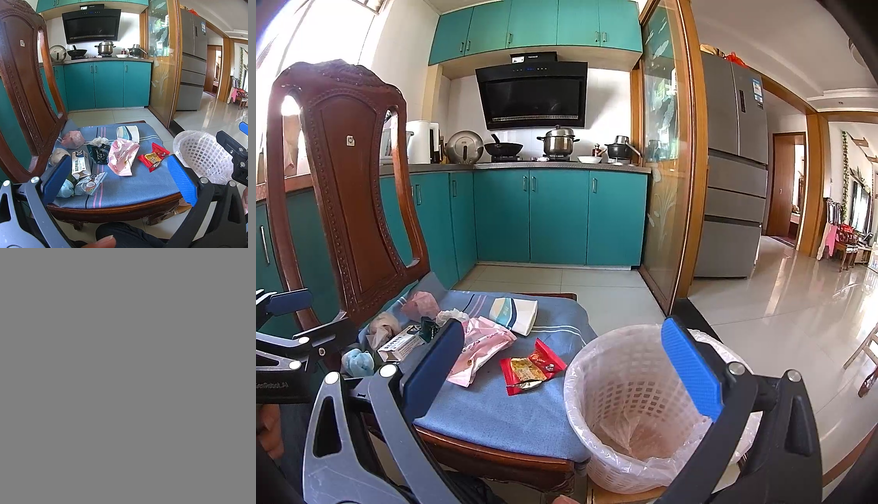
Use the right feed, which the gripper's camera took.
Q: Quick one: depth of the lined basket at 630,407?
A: ~14.6 inches
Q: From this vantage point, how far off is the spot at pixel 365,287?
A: ~13.8 inches
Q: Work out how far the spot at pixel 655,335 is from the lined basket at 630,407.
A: ~6.0 inches
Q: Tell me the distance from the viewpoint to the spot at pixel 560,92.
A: ~65.9 inches
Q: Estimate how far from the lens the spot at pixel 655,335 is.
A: ~14.6 inches
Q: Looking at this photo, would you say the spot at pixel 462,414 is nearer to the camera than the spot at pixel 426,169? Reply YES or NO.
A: YES
